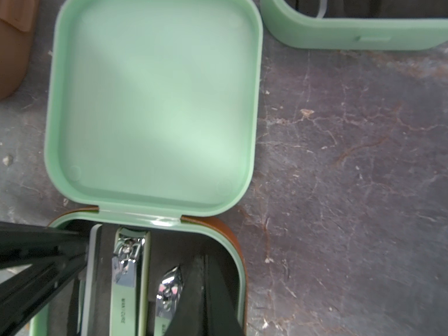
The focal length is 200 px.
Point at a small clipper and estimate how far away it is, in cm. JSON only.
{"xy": [131, 252], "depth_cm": 10.0}
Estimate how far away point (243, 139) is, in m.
0.109
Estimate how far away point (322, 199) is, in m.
0.110
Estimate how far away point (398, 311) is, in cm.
10.5
